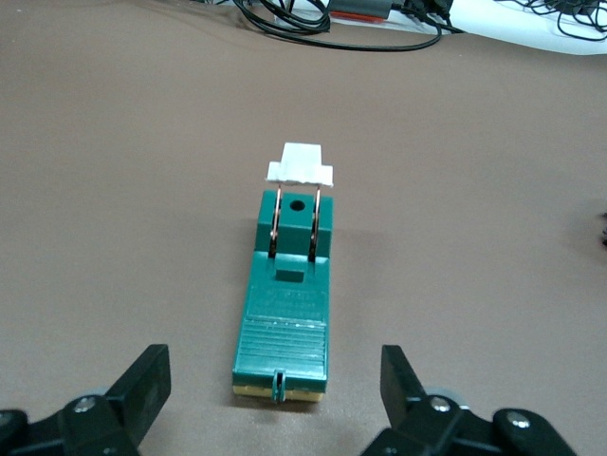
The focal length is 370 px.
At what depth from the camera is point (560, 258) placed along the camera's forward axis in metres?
0.261

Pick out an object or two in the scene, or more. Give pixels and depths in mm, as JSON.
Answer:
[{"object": "load switch", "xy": [284, 303], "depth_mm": 183}]

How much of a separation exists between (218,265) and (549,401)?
20.0 cm

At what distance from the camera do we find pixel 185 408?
17.5cm

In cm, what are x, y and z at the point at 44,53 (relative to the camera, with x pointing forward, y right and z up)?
(39.1, -28.1, 19.1)

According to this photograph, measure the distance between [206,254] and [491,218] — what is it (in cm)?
21.4

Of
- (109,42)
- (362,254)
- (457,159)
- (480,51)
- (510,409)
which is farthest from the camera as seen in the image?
(480,51)

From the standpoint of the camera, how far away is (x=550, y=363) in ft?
0.678

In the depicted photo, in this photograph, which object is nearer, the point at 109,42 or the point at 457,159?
the point at 457,159

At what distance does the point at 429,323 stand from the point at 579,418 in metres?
0.085

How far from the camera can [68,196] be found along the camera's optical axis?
26.0cm

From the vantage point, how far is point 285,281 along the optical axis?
0.192m

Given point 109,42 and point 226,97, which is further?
point 109,42

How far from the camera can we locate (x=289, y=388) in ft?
0.539

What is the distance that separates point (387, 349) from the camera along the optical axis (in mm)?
144

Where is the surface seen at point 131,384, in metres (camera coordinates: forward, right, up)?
(0.118, -0.057, -0.049)

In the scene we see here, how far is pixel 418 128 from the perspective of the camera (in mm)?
359

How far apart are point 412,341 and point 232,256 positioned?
0.121 meters
